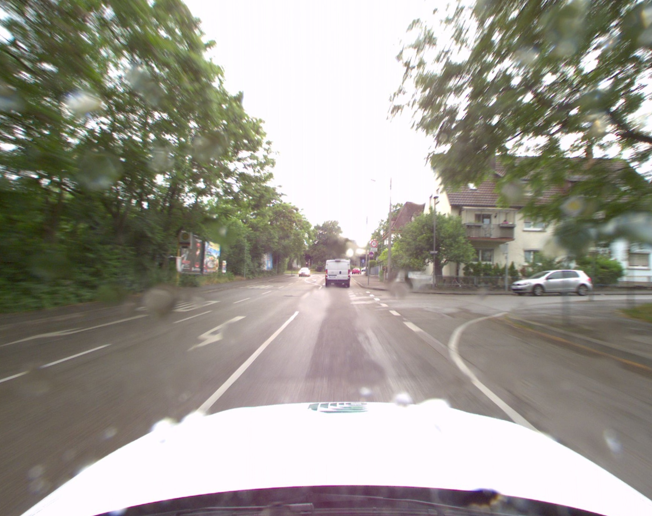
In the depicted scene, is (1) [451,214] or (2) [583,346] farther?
(1) [451,214]

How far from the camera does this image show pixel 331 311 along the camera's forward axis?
43.2ft

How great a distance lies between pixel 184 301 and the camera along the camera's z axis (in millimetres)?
16840

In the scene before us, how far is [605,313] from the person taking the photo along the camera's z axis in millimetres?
10841

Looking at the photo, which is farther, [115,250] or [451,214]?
[451,214]

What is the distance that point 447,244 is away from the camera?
2518 centimetres

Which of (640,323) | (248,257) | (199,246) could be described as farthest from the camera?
(248,257)

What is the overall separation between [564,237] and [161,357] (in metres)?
9.09

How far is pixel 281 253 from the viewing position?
53.1 metres

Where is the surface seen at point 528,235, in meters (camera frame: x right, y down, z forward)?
(15.61, -1.73, 27.56)

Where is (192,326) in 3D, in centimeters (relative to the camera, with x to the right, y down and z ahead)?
(-362, 183, 991)

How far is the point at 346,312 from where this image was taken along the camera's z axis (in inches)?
508

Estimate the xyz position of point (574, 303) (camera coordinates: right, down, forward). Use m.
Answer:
(10.14, 1.85, 14.50)

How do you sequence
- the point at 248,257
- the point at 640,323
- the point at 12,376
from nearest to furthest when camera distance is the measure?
the point at 12,376 → the point at 640,323 → the point at 248,257

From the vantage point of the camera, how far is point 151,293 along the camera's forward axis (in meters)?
18.0

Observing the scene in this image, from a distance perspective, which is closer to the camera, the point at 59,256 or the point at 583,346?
the point at 583,346

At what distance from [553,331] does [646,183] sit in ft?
18.7

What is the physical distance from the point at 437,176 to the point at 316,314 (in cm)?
597

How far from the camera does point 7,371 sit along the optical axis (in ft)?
18.1

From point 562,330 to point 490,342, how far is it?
211 cm

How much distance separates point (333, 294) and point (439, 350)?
15363 millimetres

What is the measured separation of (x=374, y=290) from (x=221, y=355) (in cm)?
2060

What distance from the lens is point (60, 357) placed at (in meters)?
6.38
